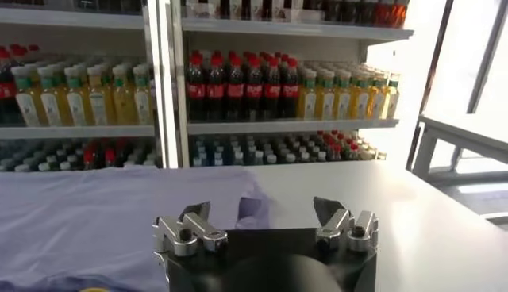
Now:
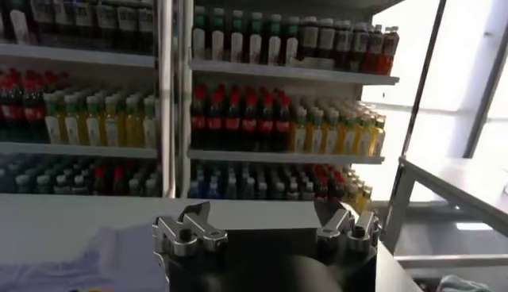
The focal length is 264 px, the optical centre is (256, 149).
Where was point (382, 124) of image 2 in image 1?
[395, 83]
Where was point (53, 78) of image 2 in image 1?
[21, 52]
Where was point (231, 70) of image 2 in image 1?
[229, 28]
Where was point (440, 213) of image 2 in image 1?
[441, 179]
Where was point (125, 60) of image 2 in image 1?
[106, 21]
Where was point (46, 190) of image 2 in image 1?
hidden
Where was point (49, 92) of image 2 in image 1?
[18, 65]
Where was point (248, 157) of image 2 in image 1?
[254, 128]
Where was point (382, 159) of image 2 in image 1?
[397, 121]
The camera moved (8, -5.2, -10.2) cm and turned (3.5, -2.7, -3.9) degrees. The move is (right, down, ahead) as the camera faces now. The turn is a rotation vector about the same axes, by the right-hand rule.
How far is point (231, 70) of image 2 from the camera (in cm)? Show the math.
Same point in image 1: (229, 28)
Lens distortion: small
Corrected for the turn = (229, 28) rotated by (-3.5, 2.7, 3.9) degrees = (250, 46)
Disparity in y = 46 - 70 = -24 px
Pixels from centre = 46 - 149 = -103 px
Depth = (focal length * move down - pixels from centre * move ahead) / disparity = (264 * (-5.2) - (-103) * (-10.2)) / (-24) = (-1372.8 - 1050.6) / (-24) = -2423.4 / (-24) = 101.0 cm
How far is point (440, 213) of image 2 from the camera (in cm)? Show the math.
Same point in image 1: (441, 179)
Lens distortion: small
Corrected for the turn = (441, 179) rotated by (-3.5, 2.7, 3.9) degrees = (459, 210)
Disparity in x = 459 - 440 = 19 px
Pixels from centre = 459 - 256 = 203 px
Depth = (focal length * move right - pixels from centre * move ahead) / disparity = (264 * 8 - 203 * (-10.2)) / 19 = (2112 - (-2070.6)) / 19 = 4182.6 / 19 = 220.1 cm
